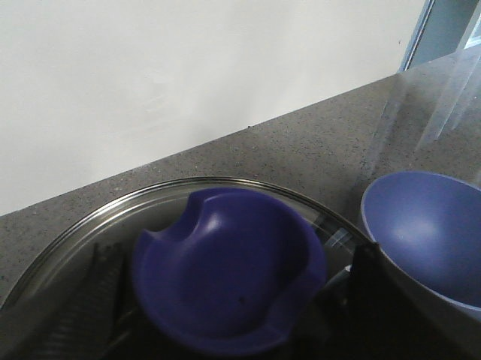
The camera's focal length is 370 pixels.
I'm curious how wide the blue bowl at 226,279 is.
5.1 centimetres
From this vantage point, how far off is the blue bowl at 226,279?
11.9 centimetres
